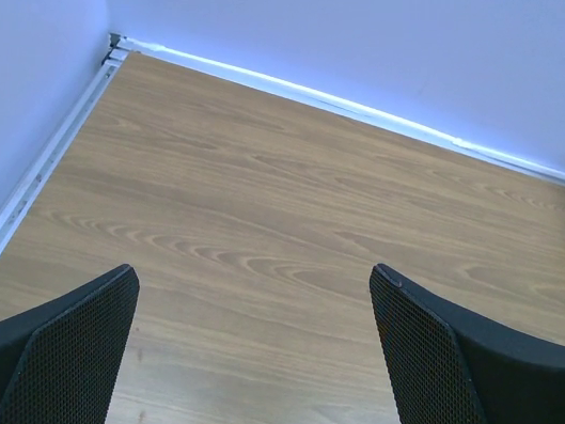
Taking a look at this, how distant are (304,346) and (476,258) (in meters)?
0.294

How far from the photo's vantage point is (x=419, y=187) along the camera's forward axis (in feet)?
2.102

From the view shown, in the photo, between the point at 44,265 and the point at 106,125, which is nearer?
the point at 44,265

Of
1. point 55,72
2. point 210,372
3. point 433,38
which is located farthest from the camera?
point 433,38

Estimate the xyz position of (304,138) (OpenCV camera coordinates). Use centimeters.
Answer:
(3.3, -11.1, 63.5)

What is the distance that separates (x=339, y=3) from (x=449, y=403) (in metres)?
0.604

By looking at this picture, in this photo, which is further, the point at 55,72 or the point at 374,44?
the point at 374,44

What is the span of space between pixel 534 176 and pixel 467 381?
2.538 feet

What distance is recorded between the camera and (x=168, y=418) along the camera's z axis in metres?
0.379

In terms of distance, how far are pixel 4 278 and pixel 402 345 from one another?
0.431 m

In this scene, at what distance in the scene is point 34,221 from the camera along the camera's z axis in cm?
45.1

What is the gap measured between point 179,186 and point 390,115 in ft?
1.270

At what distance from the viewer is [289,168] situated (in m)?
0.593

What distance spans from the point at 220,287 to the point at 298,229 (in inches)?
5.19

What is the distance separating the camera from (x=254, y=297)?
0.470 m

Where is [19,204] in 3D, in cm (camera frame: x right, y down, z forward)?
(-30.6, -0.9, 47.3)

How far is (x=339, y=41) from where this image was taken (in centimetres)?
63.4

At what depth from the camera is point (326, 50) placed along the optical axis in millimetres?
649

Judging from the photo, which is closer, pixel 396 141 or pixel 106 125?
pixel 106 125

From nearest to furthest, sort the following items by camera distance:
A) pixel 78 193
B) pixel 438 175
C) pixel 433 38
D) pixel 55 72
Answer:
1. pixel 78 193
2. pixel 55 72
3. pixel 433 38
4. pixel 438 175

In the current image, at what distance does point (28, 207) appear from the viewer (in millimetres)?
462

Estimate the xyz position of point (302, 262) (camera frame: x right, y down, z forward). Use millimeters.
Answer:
(24, 62, 512)

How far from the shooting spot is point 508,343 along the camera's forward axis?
0.080 meters
